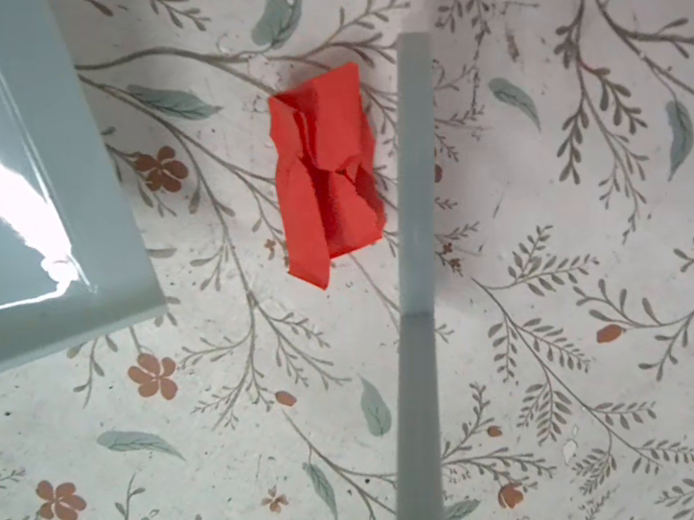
whether the surface at <131, 515> is farther from the viewer than the surface at <151, 9>
True or false?
Answer:
true
whether the surface at <29, 210> is farther from the viewer than the surface at <282, 439>
True or false?
Answer:
false
whether the surface at <286, 248> is farther from the viewer than the surface at <386, 488>
True or false?
Answer:
false
For this image, determine the depth of the surface at <539, 449>. [millimeters] Just the number.
Answer:
269
how far is the surface at <386, 488> from the surface at <282, 439> in real life
[millimeters] Just the number.
Answer:
49
